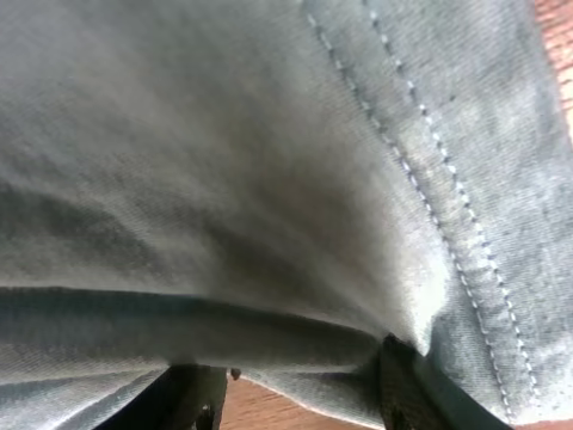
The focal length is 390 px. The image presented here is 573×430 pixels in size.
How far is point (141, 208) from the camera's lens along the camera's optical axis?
7.2 centimetres

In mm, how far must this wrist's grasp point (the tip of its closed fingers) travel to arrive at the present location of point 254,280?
27

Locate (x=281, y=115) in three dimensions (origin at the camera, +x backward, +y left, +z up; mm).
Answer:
(-61, 1, 16)

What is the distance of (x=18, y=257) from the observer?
0.254ft

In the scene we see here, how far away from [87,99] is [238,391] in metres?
0.081

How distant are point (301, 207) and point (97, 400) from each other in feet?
0.256

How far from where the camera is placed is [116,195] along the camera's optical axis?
70 mm

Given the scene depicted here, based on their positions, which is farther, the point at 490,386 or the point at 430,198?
the point at 490,386

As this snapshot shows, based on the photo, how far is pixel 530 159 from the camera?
63 mm

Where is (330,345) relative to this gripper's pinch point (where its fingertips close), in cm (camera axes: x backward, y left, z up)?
(0.7, -0.6, 0.5)

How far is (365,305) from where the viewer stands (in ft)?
0.268

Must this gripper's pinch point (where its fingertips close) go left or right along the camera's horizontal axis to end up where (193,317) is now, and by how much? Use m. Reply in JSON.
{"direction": "left", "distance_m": 0.024}

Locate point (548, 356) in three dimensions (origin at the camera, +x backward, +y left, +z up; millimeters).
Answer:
(-84, -59, -32)

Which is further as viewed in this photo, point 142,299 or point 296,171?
point 142,299

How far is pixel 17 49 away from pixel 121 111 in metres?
0.016

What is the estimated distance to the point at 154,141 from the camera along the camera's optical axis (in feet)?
0.214

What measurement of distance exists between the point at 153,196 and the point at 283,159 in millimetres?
25

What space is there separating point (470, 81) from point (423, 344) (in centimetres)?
5.8

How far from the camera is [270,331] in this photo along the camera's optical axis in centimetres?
8.7

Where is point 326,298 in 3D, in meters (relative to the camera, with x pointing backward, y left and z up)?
(-0.082, -0.009, -0.018)

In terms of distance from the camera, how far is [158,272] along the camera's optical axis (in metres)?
0.080

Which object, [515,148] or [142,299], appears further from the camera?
[142,299]

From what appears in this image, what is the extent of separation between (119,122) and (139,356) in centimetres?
5.5

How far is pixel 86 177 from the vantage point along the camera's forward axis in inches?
2.71
